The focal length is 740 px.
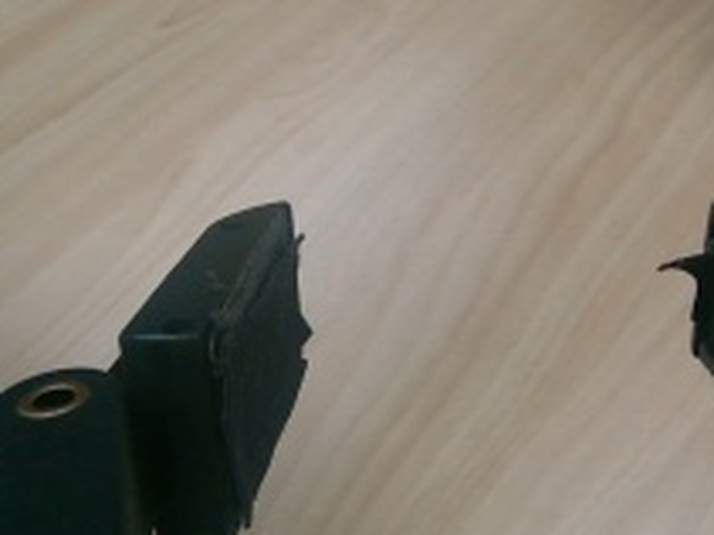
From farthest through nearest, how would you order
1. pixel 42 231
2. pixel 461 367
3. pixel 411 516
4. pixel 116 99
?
pixel 116 99 → pixel 42 231 → pixel 461 367 → pixel 411 516

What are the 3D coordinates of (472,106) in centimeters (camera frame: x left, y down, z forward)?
(-5.3, -7.3, 33.1)

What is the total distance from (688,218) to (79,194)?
0.836ft

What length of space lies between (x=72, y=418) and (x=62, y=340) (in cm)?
22.8

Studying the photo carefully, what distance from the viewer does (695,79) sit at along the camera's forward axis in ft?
1.107

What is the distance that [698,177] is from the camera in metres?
0.313

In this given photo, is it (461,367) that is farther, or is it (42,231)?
(42,231)

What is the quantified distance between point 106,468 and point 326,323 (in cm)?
22.1

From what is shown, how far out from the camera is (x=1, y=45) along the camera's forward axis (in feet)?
1.134

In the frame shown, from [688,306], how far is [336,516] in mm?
160

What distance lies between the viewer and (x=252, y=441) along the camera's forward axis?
86mm

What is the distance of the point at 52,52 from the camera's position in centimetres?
34.4

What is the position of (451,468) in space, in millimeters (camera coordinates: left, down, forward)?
(-35, 72, 262)

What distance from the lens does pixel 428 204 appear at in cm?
30.9

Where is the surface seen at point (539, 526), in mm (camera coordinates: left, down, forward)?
(-65, 92, 252)

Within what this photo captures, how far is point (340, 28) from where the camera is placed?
350mm

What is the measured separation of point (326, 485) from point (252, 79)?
18.1cm

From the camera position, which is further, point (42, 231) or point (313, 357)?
point (42, 231)

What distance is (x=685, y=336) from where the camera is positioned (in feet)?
0.923

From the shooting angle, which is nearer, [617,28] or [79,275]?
[79,275]

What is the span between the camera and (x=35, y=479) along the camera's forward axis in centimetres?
6.6

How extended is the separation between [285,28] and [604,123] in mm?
154

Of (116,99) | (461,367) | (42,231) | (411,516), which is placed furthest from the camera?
(116,99)
